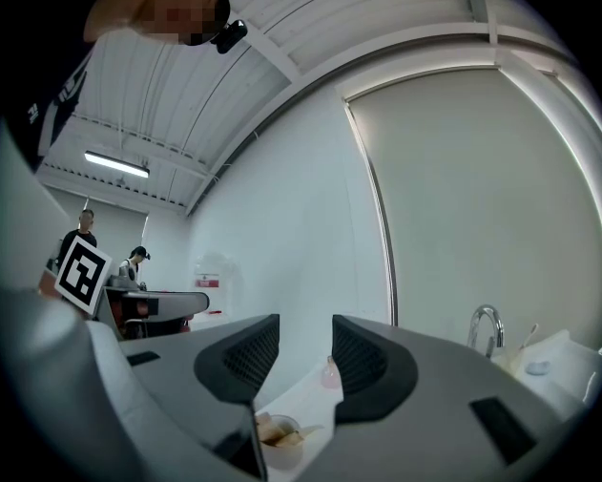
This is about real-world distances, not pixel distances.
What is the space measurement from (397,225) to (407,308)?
1.256 feet

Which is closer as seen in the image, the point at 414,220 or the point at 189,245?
the point at 414,220

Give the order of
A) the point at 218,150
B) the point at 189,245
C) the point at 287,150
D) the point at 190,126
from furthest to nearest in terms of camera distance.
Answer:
the point at 189,245, the point at 218,150, the point at 190,126, the point at 287,150

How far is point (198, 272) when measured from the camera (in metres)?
1.028

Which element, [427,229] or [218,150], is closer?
[427,229]

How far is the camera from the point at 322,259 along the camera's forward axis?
618 millimetres

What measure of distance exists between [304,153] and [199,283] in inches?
48.93

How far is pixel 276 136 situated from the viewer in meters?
1.203

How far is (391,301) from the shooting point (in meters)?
0.543

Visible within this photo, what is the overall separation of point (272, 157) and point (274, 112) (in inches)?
29.02

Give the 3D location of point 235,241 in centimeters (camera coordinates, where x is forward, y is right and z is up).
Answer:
(121.2, -58.1, -0.9)

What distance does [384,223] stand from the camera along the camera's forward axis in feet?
2.127

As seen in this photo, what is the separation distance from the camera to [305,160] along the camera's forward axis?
2.773 ft

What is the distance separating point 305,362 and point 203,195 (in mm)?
3364

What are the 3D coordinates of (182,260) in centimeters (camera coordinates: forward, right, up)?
(306.4, -299.8, -48.3)

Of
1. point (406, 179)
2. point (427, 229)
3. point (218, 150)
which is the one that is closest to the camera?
point (427, 229)

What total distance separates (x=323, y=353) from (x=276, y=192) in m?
0.963

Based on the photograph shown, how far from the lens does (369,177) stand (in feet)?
1.955

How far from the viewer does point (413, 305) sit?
1.623 ft

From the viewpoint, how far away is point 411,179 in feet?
1.938

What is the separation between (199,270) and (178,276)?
2.968m

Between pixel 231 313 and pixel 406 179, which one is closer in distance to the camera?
pixel 406 179

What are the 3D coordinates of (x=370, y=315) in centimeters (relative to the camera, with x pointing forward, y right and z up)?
(44.7, 24.5, -26.4)
